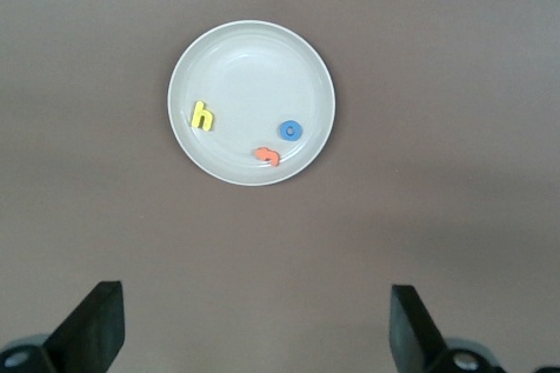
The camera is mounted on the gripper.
Suppose you drive the end effector forward by 70 cm. Would you still come up short of the plate at (250, 91)?
No.
How far does the plate at (250, 91) sit to either side of the jaws? (in centimeters) Leave out the unit. Count left as positive.
+3.6
Which way, up or down in its own camera frame, should the end effector shift to point directly at the plate at (250, 91)?
up
